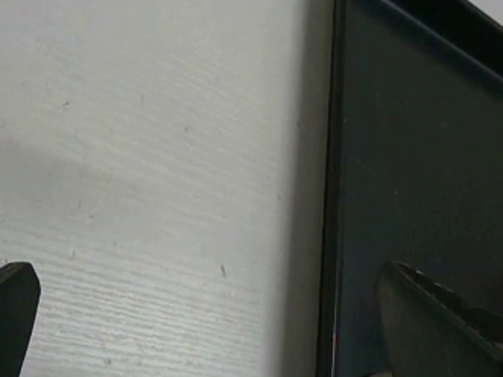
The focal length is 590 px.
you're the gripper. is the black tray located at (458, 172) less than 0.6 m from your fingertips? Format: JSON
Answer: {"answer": true}
